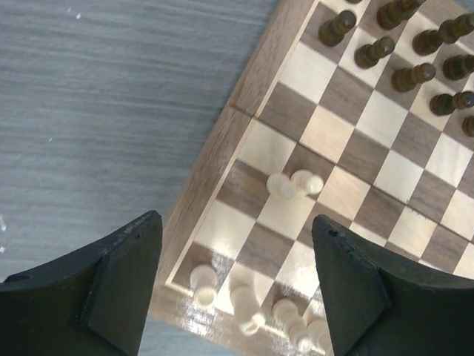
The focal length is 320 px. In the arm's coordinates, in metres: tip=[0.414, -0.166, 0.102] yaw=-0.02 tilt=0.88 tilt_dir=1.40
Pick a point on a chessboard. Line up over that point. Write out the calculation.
Chessboard: pixel (438, 198)
Where the gripper would land: (221, 206)
Error right in the picture ≈ 0.158 m
Error up in the picture ≈ 0.005 m
Picture right, in the arm's axes = (cos(yaw), sin(yaw)) = (cos(-0.02), sin(-0.02)) = (1.000, -0.020)
Picture up, in the arm's axes = (-sin(yaw), cos(yaw)) = (0.020, 1.000)
Move = error right × picture right + error up × picture up = 0.158 × (1.000, -0.020) + 0.005 × (0.020, 1.000) = (0.158, 0.002) m
New position = tip + move = (0.414, -0.166) + (0.158, 0.002) = (0.572, -0.164) m
Length of the move = √(0.158² + 0.002²) = 0.158 m
Already lined up (within 0.02 m)? 0.158 ≥ 0.02, so no
